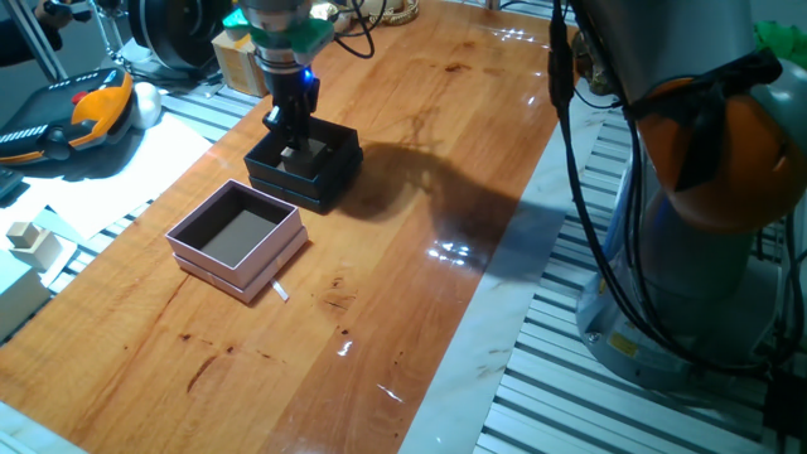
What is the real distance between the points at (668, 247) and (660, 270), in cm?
2.8
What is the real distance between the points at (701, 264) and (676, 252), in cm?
2.8
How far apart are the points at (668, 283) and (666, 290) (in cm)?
1.0
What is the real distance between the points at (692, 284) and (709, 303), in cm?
3.0
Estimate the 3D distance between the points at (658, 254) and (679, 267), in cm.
2.6
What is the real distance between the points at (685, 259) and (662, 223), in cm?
4.8
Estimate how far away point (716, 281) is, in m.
0.647
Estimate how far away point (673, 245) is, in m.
0.664
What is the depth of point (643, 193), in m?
0.714
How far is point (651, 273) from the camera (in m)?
0.674
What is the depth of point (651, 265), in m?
0.674
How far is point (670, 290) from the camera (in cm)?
66.3
